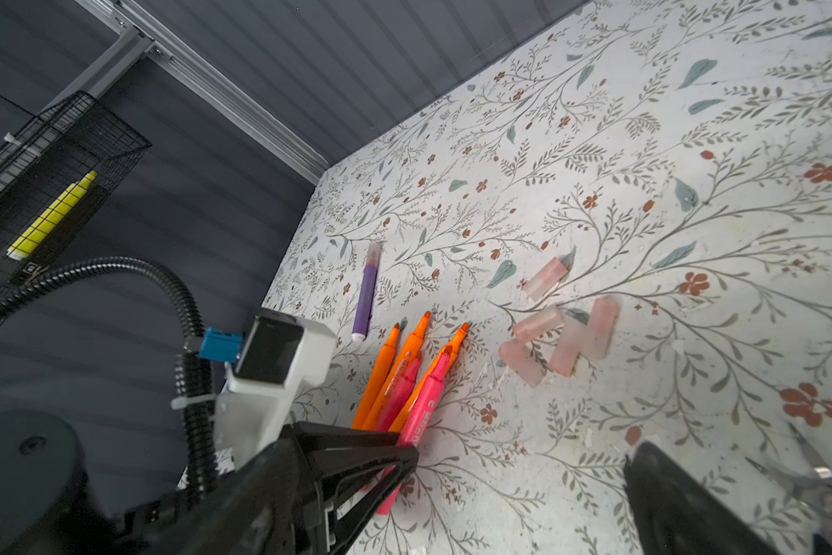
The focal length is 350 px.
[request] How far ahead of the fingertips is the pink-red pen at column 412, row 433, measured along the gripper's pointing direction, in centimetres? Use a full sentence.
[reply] Ignoring sideways offset, the pink-red pen at column 412, row 433 is ahead of the fingertips along the approach axis by 11.9 centimetres.
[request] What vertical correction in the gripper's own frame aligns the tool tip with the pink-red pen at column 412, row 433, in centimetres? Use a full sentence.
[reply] The up/down move of the end effector in its own frame that lines it up with the pink-red pen at column 412, row 433 is 13.5 centimetres down.
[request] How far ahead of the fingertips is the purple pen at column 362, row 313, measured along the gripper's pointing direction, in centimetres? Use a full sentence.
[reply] Ignoring sideways offset, the purple pen at column 362, row 313 is ahead of the fingertips along the approach axis by 28.8 centimetres.
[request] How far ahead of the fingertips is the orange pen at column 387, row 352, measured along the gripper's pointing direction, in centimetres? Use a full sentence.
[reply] Ignoring sideways offset, the orange pen at column 387, row 352 is ahead of the fingertips along the approach axis by 21.8 centimetres.
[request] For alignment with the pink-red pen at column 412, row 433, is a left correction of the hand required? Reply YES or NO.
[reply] YES.
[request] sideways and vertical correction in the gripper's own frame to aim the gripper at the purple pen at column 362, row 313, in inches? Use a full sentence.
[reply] In the gripper's own frame, pointing the fingers straight at the purple pen at column 362, row 313 calls for a shift of 4.9 inches left and 5.9 inches down.
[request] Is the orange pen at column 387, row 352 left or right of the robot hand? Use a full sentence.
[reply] From the hand's current position, the orange pen at column 387, row 352 is to the left.
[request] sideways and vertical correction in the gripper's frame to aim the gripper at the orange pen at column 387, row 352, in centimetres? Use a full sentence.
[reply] The alignment correction needed for the orange pen at column 387, row 352 in the gripper's frame is 8.0 centimetres left and 14.6 centimetres down.
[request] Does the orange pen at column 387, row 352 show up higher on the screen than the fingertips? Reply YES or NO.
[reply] YES.
